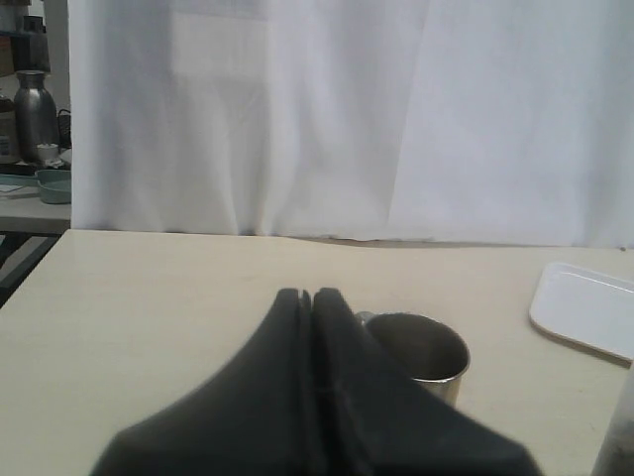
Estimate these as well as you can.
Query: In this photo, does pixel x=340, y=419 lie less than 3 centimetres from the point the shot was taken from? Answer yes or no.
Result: no
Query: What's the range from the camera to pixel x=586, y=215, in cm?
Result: 74.9 centimetres
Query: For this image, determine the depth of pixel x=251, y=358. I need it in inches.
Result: 3.2 inches
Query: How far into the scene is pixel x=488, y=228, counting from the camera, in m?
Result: 0.731 metres
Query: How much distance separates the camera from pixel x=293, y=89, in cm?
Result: 62.8 centimetres
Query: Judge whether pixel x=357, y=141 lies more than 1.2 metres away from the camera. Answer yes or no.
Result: no
